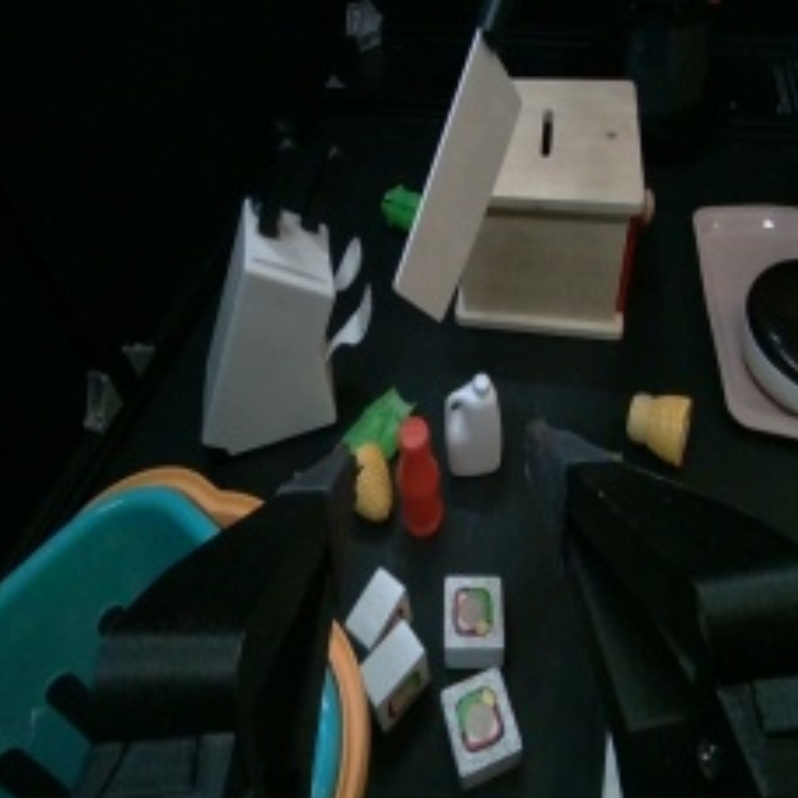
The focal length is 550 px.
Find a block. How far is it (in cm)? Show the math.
Position in the image: (484, 740)
Edge pixels: (448, 736), (513, 720)
Size in the image = sqrt((513 - 448)**2 + (736 - 720)**2) = 67 px
Physical size ~ 3.1 cm
Distance from the camera = focal length * physical size / size in the image = 550 * 3.1 / 67 = 25.4 cm
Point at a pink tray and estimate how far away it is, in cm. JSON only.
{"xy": [736, 243], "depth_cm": 42.6}
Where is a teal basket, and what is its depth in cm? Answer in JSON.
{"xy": [43, 624], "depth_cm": 23.2}
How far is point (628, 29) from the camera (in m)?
0.491
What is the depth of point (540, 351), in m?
0.393
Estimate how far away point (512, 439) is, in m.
0.357
